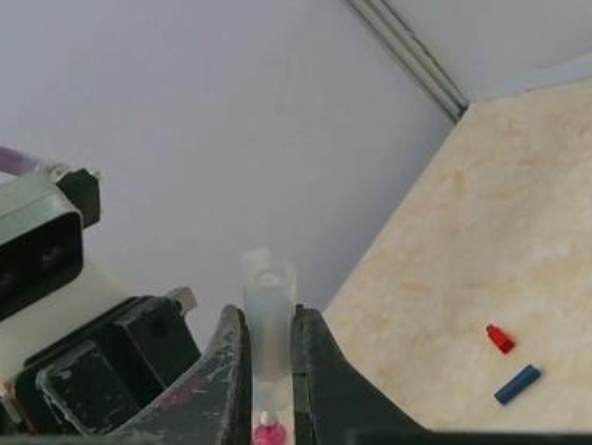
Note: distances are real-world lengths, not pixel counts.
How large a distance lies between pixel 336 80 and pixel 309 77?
0.045 meters

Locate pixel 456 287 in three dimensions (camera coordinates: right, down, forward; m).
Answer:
(0.173, 0.070, 0.670)

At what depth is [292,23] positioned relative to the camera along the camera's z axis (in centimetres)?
90.5

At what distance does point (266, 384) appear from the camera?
144 millimetres

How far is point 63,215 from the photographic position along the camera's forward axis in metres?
0.205

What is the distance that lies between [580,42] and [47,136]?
666mm

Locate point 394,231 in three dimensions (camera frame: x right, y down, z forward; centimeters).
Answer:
(13.5, 1.2, 86.2)

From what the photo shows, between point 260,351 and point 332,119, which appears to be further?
point 332,119

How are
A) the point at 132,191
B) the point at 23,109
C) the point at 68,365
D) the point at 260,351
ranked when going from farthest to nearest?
the point at 132,191 > the point at 23,109 > the point at 68,365 > the point at 260,351

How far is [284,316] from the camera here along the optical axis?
0.138m

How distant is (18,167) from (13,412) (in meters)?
0.086

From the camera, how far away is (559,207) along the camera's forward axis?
2.083ft

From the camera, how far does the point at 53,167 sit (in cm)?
22.2

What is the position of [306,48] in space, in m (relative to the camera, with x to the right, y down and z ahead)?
(0.015, -0.251, 0.915)

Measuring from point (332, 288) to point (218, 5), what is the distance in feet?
1.415

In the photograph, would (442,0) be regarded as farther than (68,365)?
Yes

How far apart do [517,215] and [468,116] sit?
0.980ft

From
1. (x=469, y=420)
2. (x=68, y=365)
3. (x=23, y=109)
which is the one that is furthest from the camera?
(x=23, y=109)

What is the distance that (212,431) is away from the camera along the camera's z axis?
0.260ft

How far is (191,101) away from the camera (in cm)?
84.7

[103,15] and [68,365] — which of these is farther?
[103,15]

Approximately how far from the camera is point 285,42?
0.901 m

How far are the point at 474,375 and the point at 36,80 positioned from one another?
1.992 ft
